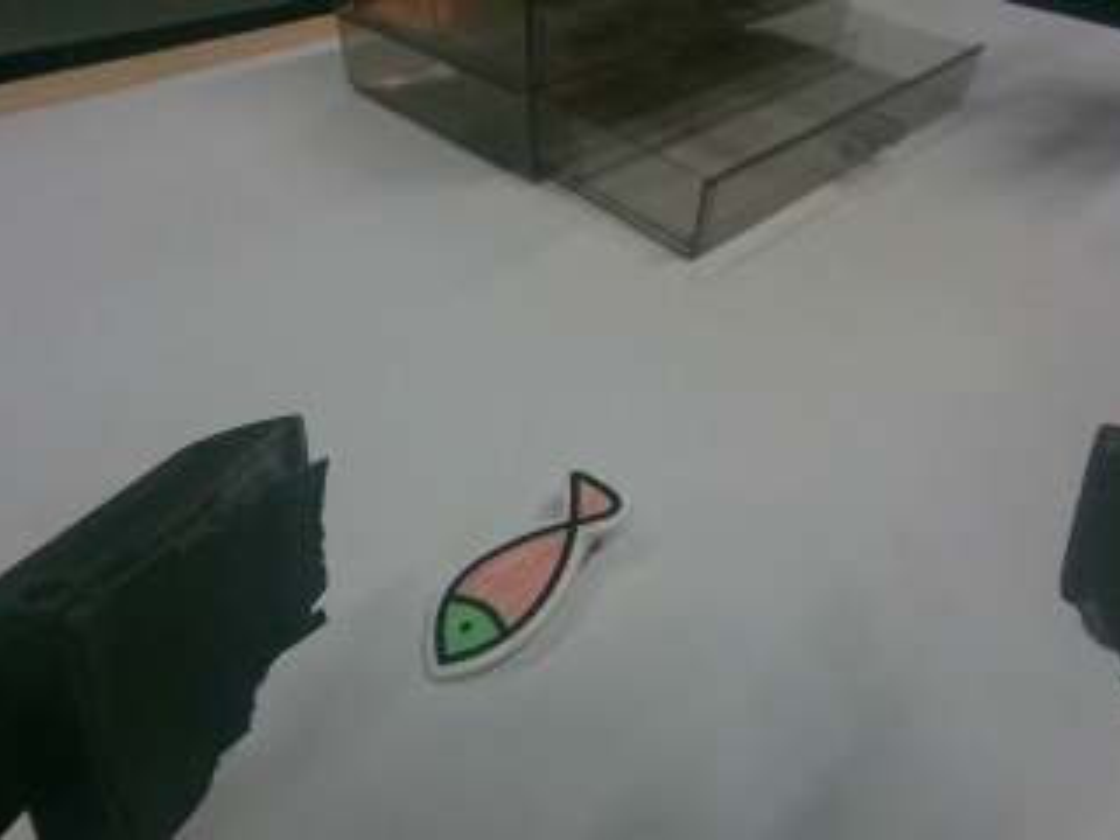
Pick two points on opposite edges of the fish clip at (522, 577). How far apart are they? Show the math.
True span ≈ 5.5 cm
Edges: (432, 668), (610, 490)
Span in the image = √((610 - 432)² + (668 - 490)²) = 252 px
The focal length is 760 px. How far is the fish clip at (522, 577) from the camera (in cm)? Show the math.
Distance from the camera = focal length × true span / span in the image = 760 × 5.5 / 252 = 16.6 cm
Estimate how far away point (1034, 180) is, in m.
0.342
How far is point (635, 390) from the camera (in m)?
0.224
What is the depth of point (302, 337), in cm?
23.2
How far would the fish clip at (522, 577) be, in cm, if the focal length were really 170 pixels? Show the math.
Distance from the camera = focal length × true span / span in the image = 170 × 5.5 / 252 = 3.7 cm
